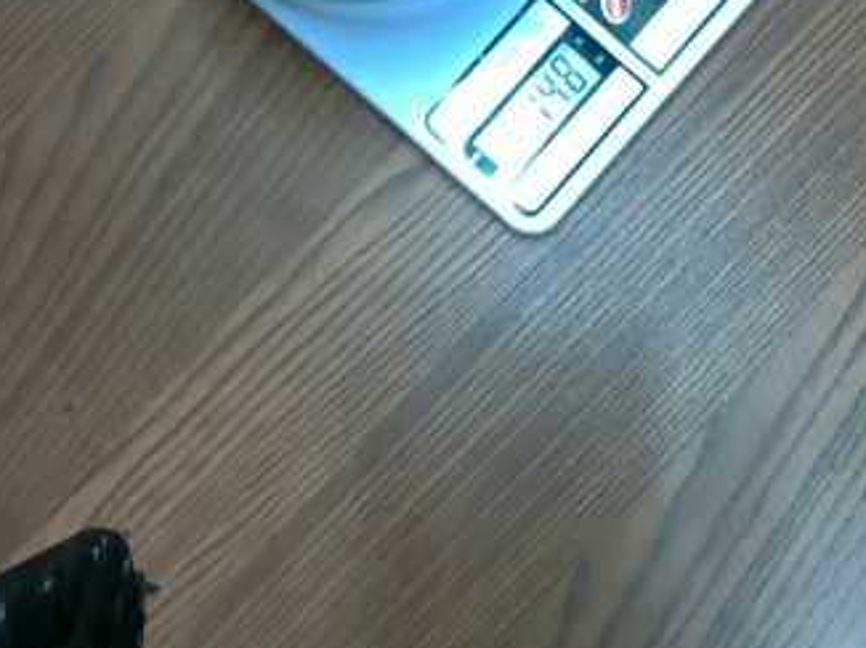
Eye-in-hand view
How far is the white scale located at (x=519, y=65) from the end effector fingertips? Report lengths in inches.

It's 10 in.

